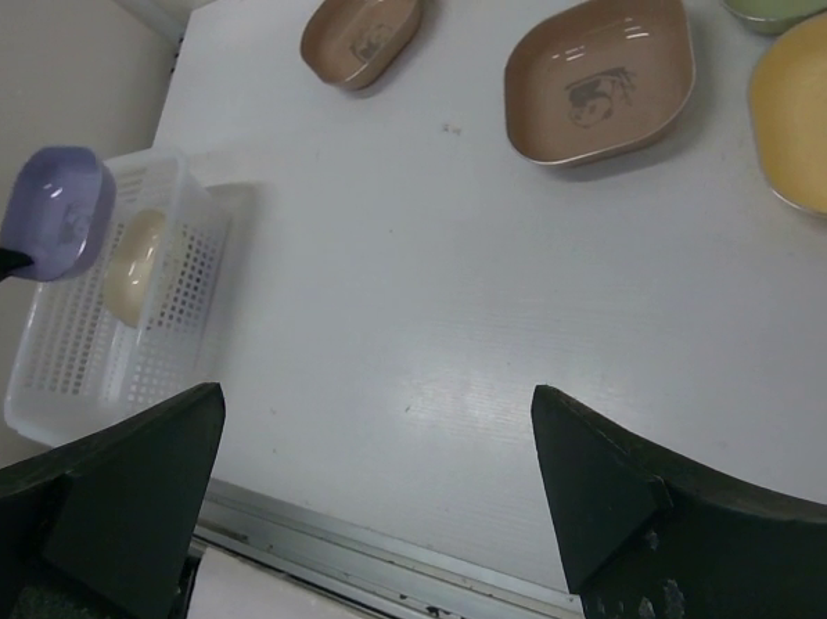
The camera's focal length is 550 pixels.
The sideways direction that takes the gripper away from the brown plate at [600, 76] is left.
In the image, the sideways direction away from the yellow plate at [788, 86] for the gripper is left.
